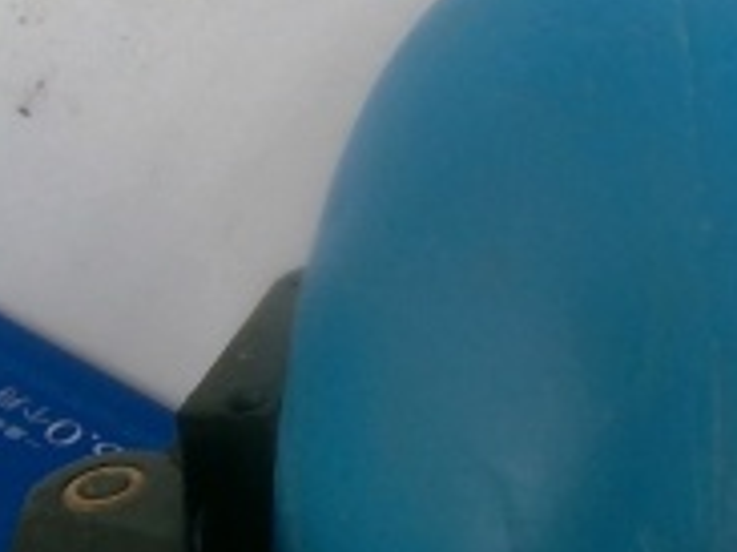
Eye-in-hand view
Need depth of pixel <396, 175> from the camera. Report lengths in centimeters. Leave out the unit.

7.7

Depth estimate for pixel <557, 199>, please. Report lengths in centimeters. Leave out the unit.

7.0

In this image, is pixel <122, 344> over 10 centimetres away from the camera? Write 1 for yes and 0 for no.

1

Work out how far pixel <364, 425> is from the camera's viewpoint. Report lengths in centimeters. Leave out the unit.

7.0

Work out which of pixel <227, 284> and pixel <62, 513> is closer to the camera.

pixel <62, 513>

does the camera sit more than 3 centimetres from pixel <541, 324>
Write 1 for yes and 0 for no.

1

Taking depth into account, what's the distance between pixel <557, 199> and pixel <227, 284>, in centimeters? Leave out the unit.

16.6

